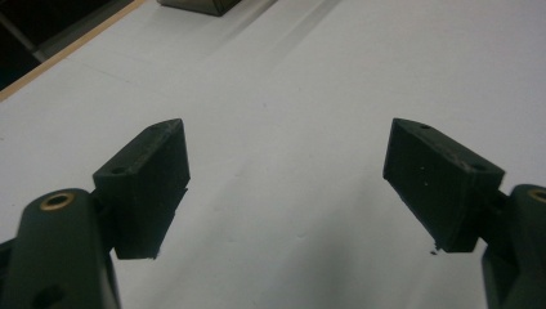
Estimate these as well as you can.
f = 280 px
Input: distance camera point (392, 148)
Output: 10.0 cm
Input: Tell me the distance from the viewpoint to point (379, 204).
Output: 13.4 cm
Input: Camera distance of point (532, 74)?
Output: 15.8 cm
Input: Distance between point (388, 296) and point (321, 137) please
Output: 9.0 cm
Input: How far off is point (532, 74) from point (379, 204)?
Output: 12.1 cm
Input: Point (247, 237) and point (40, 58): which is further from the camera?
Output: point (40, 58)
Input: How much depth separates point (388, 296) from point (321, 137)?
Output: 5.8 cm
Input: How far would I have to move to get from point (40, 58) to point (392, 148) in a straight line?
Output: 175.4 cm
